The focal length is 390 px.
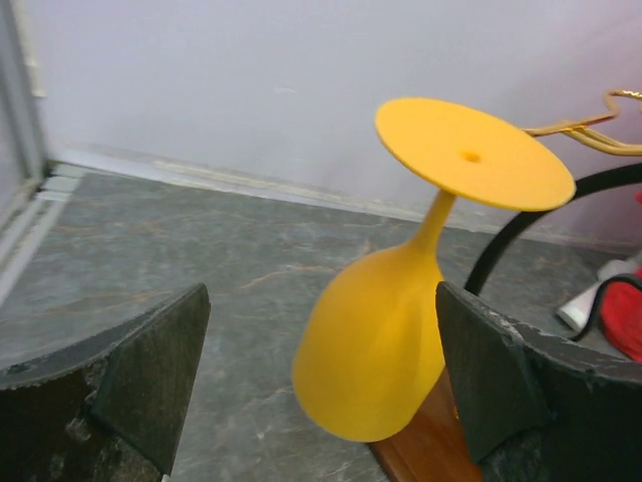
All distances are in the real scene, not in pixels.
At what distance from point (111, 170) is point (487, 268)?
0.435 metres

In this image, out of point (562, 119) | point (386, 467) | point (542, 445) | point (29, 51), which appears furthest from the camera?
point (562, 119)

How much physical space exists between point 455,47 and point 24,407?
458mm

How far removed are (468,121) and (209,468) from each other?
0.884ft

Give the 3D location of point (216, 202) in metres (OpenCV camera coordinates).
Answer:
(-0.134, -0.046, 0.474)

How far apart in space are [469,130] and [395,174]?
0.356 metres

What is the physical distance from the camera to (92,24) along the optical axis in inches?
15.13

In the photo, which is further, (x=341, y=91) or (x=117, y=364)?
(x=341, y=91)

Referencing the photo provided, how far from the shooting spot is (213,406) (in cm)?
29.6

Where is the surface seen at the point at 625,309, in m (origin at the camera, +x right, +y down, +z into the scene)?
(0.350, 0.081, 0.454)

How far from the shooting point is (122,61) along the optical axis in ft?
1.339

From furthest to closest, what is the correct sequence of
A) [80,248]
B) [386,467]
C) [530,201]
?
[80,248], [386,467], [530,201]

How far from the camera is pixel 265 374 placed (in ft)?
1.071

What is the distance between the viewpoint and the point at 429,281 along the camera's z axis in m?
0.178

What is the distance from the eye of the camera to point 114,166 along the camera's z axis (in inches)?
18.67

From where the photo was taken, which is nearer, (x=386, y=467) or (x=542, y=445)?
(x=542, y=445)

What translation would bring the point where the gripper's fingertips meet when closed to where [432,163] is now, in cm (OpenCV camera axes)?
(3.8, -4.5, -1.9)

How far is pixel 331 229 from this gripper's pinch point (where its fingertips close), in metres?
0.345

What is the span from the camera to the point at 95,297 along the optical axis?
338mm

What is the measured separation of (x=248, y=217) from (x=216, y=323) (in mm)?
157

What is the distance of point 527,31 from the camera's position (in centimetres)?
40.4

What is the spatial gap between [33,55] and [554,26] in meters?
0.541

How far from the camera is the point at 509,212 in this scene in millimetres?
565

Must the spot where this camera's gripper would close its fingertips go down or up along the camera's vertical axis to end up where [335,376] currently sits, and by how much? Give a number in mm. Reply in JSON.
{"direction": "down", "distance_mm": 50}

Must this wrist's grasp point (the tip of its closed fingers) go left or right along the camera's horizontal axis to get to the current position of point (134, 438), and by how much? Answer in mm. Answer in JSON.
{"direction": "left", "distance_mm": 42}

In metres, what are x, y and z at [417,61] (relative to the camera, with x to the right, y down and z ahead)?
(0.097, -0.192, 0.419)

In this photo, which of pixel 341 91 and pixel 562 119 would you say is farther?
pixel 562 119
